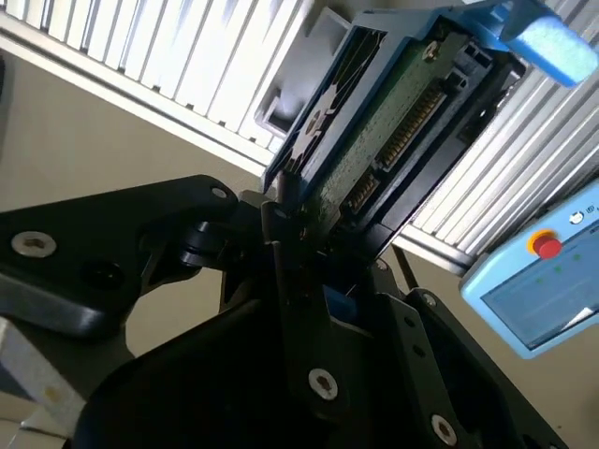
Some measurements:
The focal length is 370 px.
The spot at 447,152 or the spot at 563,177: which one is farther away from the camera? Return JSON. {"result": "spot at 563,177"}
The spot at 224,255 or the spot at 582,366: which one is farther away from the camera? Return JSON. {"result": "spot at 582,366"}
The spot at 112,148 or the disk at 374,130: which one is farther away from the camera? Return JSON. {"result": "spot at 112,148"}
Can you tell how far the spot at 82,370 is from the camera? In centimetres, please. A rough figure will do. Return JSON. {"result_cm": 6}
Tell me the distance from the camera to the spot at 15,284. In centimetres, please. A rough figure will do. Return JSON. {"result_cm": 6}
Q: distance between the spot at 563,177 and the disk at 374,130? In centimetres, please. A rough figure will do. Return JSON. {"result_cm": 47}
